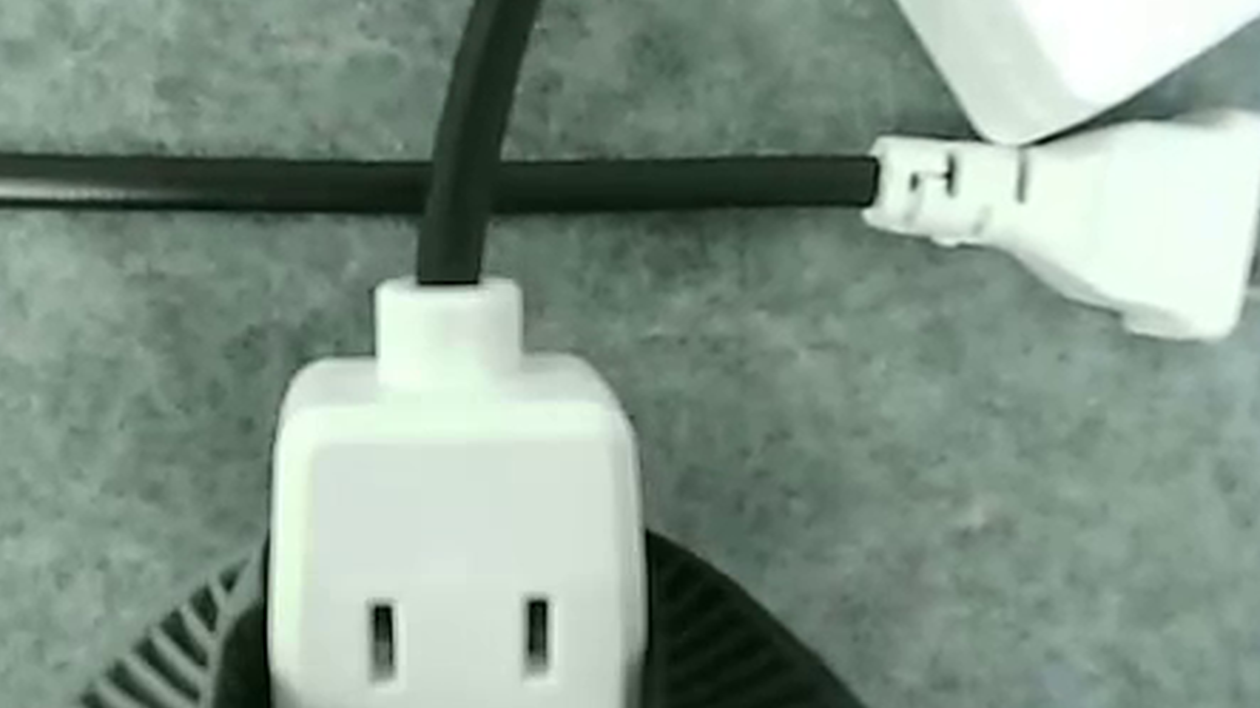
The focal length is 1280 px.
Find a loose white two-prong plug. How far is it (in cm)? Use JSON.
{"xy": [1122, 214], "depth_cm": 13.1}
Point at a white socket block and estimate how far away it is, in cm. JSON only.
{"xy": [453, 661], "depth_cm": 10.2}
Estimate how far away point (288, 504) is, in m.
0.101
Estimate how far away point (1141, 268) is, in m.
0.131
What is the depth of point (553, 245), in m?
0.134
